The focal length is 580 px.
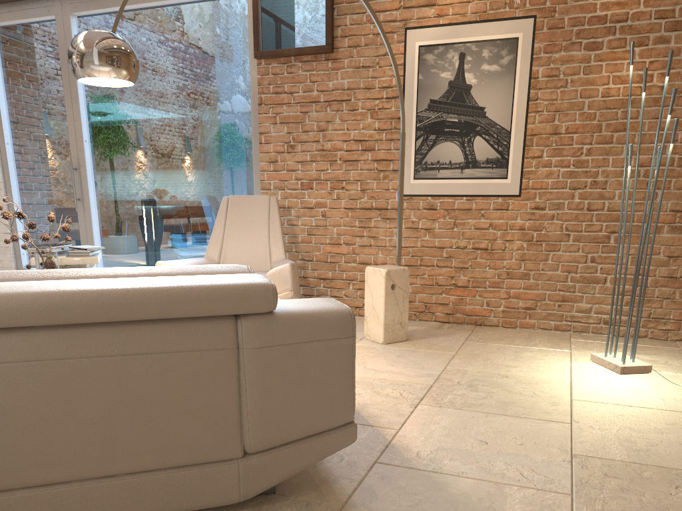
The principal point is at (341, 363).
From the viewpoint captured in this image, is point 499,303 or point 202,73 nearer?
point 499,303

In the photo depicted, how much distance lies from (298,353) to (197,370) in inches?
11.6

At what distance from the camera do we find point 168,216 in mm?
5484

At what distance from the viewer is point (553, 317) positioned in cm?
440

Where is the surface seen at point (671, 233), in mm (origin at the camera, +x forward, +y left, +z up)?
(3985, -2270, 891)

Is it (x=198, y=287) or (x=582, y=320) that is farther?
(x=582, y=320)

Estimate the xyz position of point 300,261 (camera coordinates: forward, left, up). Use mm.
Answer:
(5016, 348, 880)

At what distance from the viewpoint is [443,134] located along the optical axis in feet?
14.2

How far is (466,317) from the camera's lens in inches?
182

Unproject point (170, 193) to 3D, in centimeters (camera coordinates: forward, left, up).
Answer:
(541, 159, 159)

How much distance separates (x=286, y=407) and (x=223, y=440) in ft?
0.69

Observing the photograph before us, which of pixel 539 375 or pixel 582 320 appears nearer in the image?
pixel 539 375

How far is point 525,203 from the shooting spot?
4.26m

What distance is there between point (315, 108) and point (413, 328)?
1.92m

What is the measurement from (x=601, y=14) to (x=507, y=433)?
308 centimetres

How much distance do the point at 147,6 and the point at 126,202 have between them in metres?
1.69

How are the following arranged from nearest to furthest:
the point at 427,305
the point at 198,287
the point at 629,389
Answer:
the point at 198,287 → the point at 629,389 → the point at 427,305

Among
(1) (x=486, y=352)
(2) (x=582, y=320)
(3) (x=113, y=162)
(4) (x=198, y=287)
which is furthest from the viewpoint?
(3) (x=113, y=162)

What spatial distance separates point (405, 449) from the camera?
2.32 meters

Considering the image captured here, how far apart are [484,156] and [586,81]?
2.60 ft

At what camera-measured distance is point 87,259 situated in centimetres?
469

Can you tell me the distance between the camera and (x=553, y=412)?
108 inches

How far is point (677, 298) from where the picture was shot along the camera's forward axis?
407 centimetres
